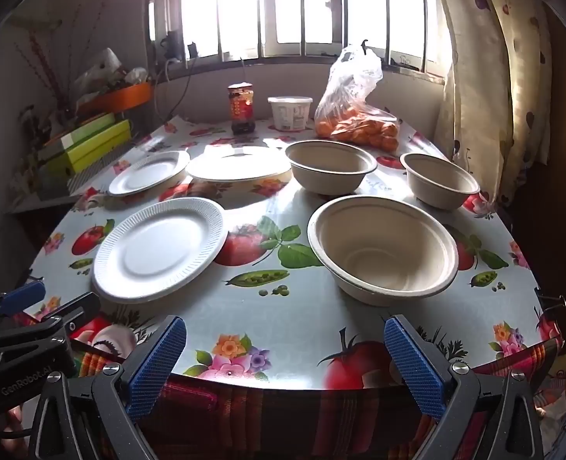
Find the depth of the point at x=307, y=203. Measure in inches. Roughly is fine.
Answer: Approx. 12 inches.
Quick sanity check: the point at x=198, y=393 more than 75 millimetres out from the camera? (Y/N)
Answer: Y.
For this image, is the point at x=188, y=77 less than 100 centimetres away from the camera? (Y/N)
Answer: Y.
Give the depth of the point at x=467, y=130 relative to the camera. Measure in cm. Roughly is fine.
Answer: Approx. 44 centimetres.
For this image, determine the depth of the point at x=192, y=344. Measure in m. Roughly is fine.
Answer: Approx. 0.16 metres.
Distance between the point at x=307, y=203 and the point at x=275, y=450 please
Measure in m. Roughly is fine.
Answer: Approx. 0.27 metres.
